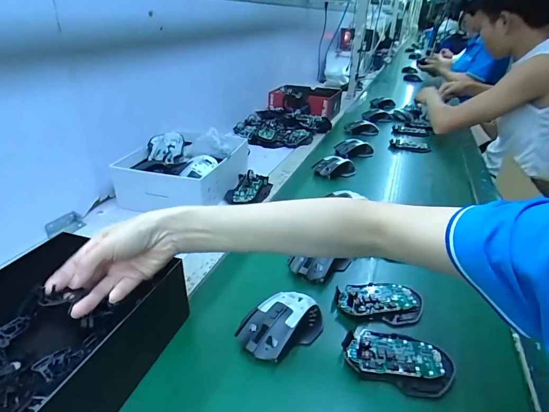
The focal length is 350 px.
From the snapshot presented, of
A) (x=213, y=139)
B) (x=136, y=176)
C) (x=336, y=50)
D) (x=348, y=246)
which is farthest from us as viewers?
(x=336, y=50)

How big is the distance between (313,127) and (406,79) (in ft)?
4.179

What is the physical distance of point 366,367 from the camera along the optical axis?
0.367 meters

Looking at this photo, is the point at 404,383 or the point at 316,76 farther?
the point at 316,76

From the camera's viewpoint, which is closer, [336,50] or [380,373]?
[380,373]

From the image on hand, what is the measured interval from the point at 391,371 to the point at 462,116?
2.800 feet

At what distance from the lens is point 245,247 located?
36.5cm

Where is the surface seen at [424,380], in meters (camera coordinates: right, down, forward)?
(0.157, 0.182, 0.362)

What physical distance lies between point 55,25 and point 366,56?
5.697 feet

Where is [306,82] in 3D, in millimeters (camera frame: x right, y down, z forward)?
(188, -724, 2024)

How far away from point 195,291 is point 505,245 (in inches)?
14.72

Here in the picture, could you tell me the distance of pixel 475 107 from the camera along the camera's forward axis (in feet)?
3.154

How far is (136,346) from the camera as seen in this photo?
1.291 ft

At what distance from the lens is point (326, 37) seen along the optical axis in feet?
6.134

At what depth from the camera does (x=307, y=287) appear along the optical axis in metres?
0.487

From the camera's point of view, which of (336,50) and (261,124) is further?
(336,50)

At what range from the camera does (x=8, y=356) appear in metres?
0.369

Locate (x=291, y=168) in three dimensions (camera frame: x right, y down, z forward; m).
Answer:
(0.042, -0.093, 0.863)

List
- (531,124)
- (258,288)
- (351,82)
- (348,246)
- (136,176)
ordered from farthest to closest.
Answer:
1. (351,82)
2. (531,124)
3. (136,176)
4. (258,288)
5. (348,246)

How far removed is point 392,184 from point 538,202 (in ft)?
1.843

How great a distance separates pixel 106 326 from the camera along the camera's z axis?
0.391 m

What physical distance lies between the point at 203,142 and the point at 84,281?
457mm

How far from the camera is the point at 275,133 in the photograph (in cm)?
106.2
